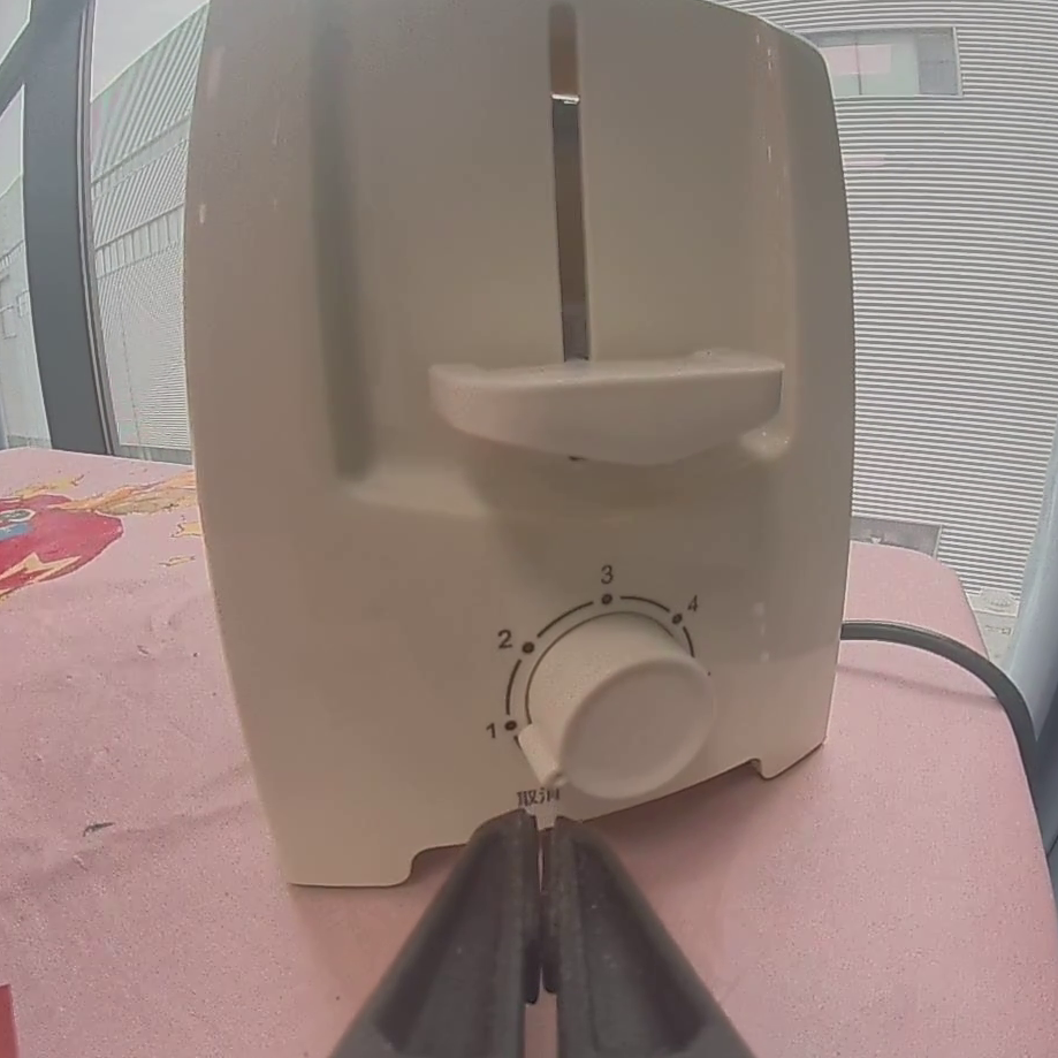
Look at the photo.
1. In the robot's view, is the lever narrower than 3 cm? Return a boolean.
True
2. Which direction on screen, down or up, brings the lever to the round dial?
Down.
